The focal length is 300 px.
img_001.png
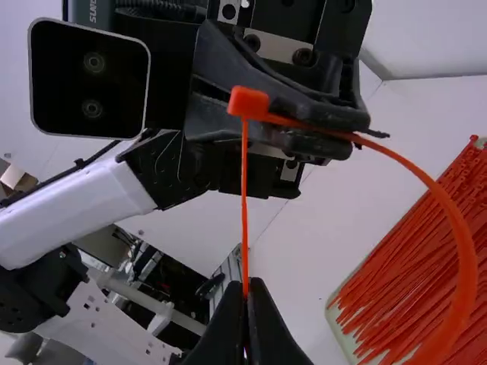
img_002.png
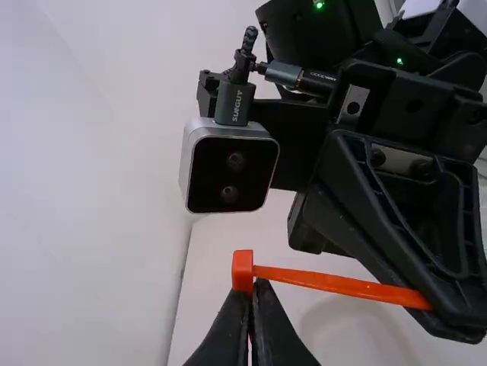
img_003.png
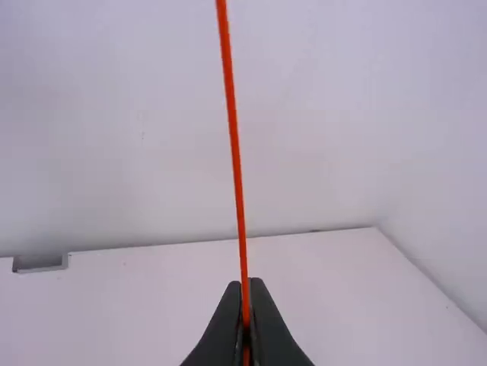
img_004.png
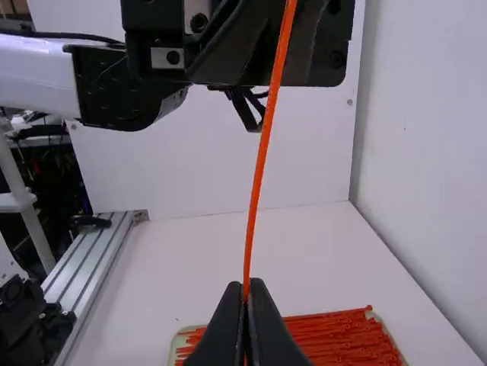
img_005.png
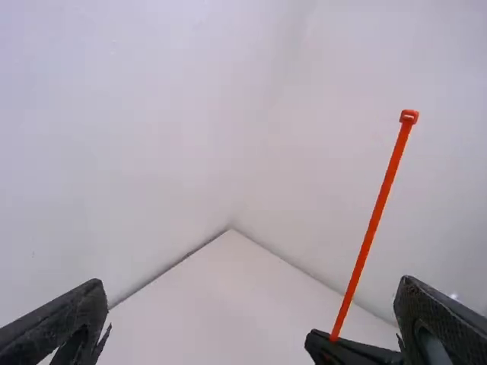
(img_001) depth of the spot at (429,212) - 44.0 centimeters
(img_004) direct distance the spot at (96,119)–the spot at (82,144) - 65.4 centimeters
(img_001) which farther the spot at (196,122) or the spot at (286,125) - the spot at (196,122)
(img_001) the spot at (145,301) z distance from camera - 115.6 centimeters
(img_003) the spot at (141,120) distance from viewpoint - 40.9 centimeters
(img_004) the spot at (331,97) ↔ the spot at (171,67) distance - 73.5 centimeters
